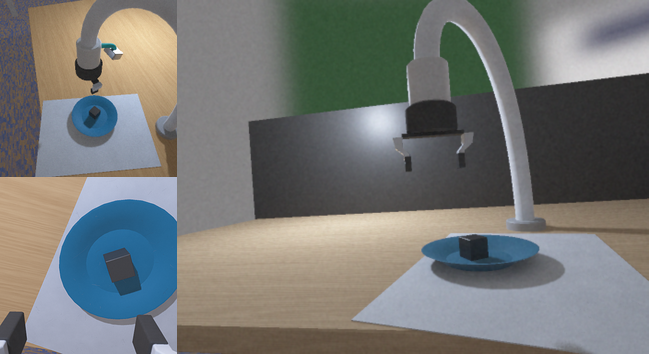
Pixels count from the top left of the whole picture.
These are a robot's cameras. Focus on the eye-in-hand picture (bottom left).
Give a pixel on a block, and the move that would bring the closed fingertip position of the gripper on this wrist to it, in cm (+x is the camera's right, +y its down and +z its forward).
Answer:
[119, 265], offset (4.7, -4.4, 10.6)

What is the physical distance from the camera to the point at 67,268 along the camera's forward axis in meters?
0.243

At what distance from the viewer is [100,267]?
0.847 feet

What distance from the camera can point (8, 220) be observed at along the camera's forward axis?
232 mm

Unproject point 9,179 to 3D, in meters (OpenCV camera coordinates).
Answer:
(-0.104, -0.113, 0.214)

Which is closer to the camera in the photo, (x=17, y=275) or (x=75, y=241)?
(x=75, y=241)

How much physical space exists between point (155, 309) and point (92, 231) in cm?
17.9

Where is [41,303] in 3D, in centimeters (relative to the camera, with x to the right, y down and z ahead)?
(-8.2, 6.5, 28.3)

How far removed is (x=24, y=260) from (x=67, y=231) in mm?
83

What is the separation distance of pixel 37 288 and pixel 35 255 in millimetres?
58

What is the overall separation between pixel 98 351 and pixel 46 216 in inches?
10.60

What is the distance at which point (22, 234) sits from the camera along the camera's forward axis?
240mm

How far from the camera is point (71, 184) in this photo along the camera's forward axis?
219 millimetres

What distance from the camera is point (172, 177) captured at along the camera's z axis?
0.219m

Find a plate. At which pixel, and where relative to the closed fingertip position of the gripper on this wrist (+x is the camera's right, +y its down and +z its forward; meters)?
[146, 248], offset (0.091, -0.069, 0.134)

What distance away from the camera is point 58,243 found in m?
0.247

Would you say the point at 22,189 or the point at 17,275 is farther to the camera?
the point at 17,275

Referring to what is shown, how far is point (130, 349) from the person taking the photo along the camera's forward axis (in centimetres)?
32.7
